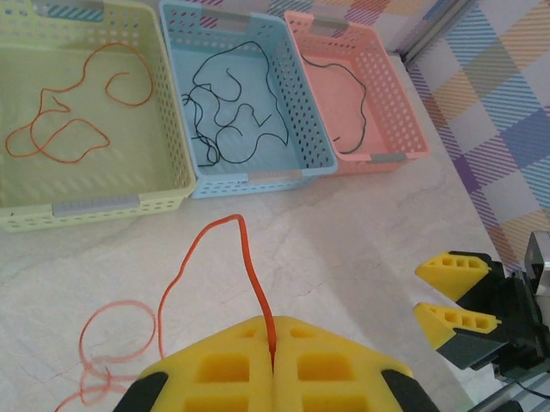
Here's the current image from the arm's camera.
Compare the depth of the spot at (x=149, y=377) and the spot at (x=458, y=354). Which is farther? The spot at (x=458, y=354).
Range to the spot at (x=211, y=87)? 55.2cm.
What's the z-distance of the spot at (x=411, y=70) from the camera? 86.3cm.
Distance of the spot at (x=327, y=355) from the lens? 7.0cm.
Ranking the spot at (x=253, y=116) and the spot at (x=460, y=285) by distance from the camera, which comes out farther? The spot at (x=253, y=116).
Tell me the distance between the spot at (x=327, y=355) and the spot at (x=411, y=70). 94.8cm.
